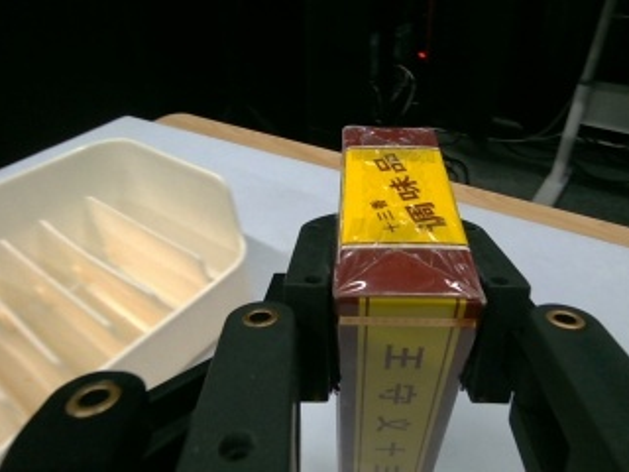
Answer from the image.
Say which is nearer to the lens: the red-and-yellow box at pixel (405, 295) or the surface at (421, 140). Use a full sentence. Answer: Of the two, the red-and-yellow box at pixel (405, 295) and the surface at (421, 140), the one nearest the camera is the red-and-yellow box at pixel (405, 295).
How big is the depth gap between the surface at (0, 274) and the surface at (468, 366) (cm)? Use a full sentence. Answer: The front-to-back separation from the surface at (468, 366) back to the surface at (0, 274) is 19.3 cm.
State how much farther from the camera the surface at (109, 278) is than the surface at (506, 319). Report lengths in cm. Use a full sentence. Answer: The surface at (109, 278) is more remote from the camera than the surface at (506, 319) by 18.9 cm.
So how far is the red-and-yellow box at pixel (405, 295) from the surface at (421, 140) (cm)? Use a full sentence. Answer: The Euclidean distance from the red-and-yellow box at pixel (405, 295) to the surface at (421, 140) measures 5.5 cm.
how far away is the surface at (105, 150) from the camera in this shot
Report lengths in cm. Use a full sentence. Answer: Along the camera's viewing axis, the surface at (105, 150) is 30.6 cm out.
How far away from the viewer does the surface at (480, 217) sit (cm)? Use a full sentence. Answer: The surface at (480, 217) lies at roughly 34.7 cm from the camera.
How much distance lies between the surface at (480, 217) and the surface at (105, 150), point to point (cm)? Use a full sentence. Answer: The distance separating the surface at (480, 217) and the surface at (105, 150) is roughly 28.8 cm.
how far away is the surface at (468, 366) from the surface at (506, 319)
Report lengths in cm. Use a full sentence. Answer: The distance separating the surface at (506, 319) and the surface at (468, 366) is roughly 1.3 cm.
